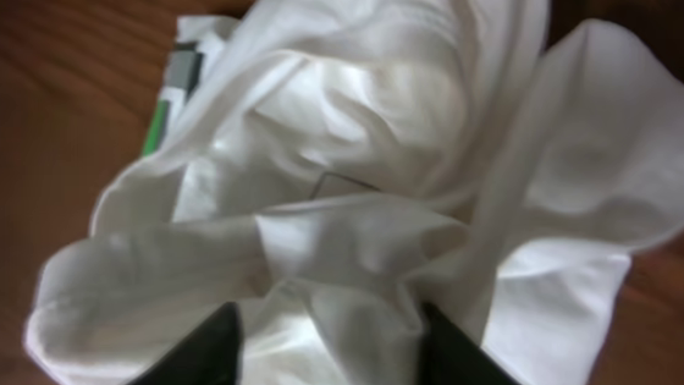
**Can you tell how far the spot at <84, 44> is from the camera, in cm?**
It's about 24.9 centimetres away.

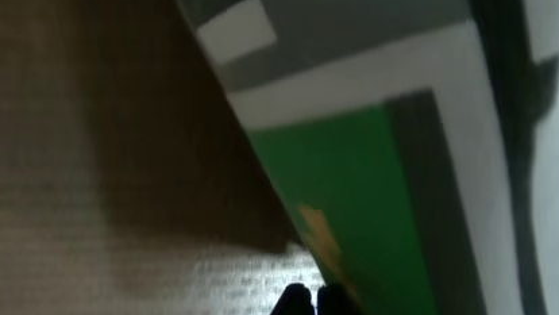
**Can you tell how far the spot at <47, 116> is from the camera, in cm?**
It's about 9.8 centimetres away.

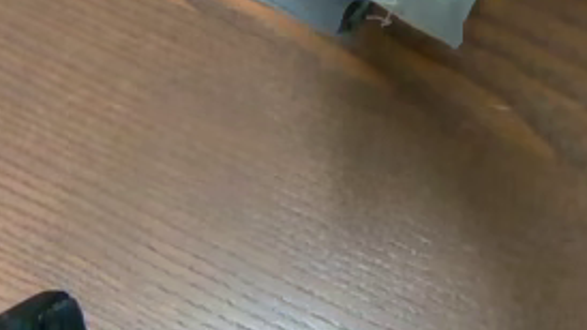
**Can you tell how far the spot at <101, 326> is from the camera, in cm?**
It's about 24.9 centimetres away.

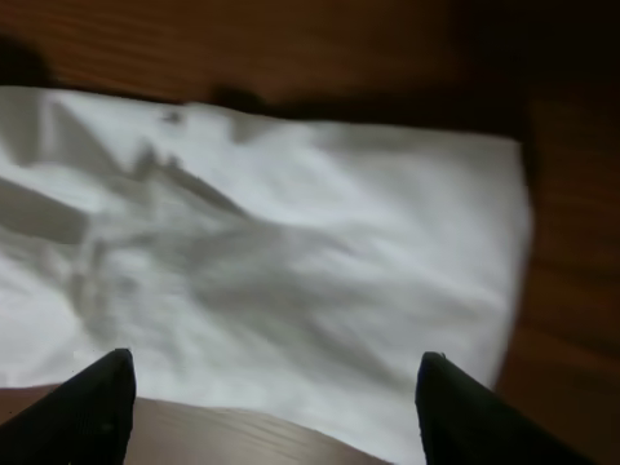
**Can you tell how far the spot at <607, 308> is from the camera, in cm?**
It's about 20.3 centimetres away.

